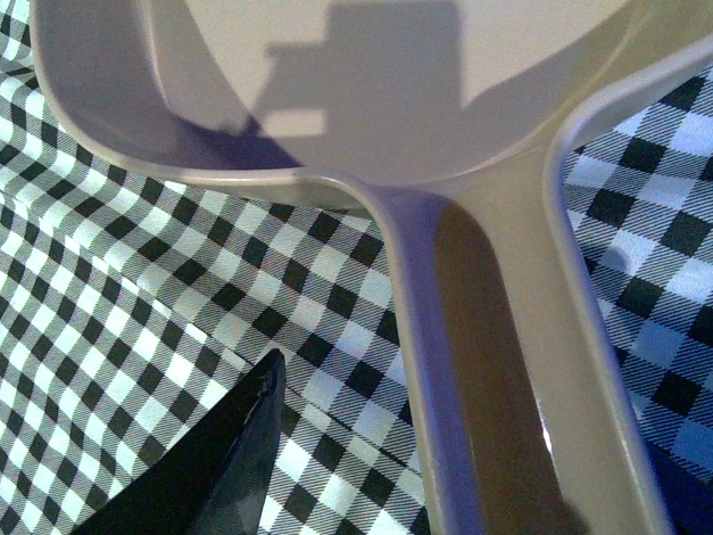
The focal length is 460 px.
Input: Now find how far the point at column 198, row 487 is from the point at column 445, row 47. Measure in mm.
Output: 143
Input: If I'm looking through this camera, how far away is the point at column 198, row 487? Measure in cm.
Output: 6.2
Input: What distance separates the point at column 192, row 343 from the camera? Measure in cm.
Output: 18.4
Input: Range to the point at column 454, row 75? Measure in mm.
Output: 147
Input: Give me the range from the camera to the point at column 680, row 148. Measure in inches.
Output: 5.2
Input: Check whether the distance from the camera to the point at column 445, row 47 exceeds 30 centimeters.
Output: No
